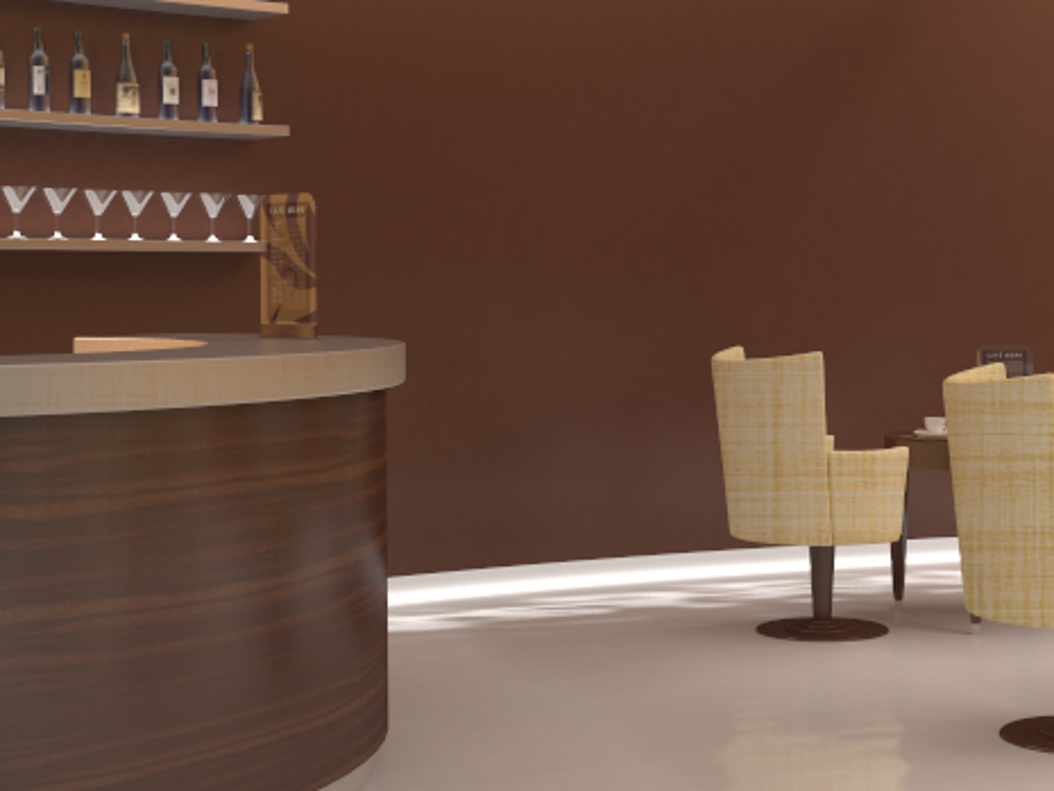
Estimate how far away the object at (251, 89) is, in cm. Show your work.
Endpoints: (250, 45), (252, 123)
Actual size: about 28.9 cm
Size in pixels = sqrt((252 - 250)^2 + (123 - 45)^2) = 78 px
Focal length: about 2010 px
Distance from the camera = focal length * actual size / size in pixels = 2010 * 28.9 / 78 = 744.7 cm
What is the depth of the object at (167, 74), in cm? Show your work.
Endpoints: (169, 38), (168, 120)
Actual size: about 29.0 cm
Size in pixels = sqrt((169 - 168)^2 + (120 - 38)^2) = 82 px
Distance from the camera = focal length * actual size / size in pixels = 2010 * 29.0 / 82 = 710.9 cm
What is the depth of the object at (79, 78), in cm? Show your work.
Endpoints: (79, 31), (78, 114)
Actual size: about 28.8 cm
Size in pixels = sqrt((79 - 78)^2 + (114 - 31)^2) = 83 px
Distance from the camera = focal length * actual size / size in pixels = 2010 * 28.8 / 83 = 697.4 cm
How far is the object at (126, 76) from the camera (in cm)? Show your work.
Endpoints: (125, 33), (124, 117)
Actual size: about 29.6 cm
Size in pixels = sqrt((125 - 124)^2 + (117 - 33)^2) = 84 px
Distance from the camera = focal length * actual size / size in pixels = 2010 * 29.6 / 84 = 708.3 cm
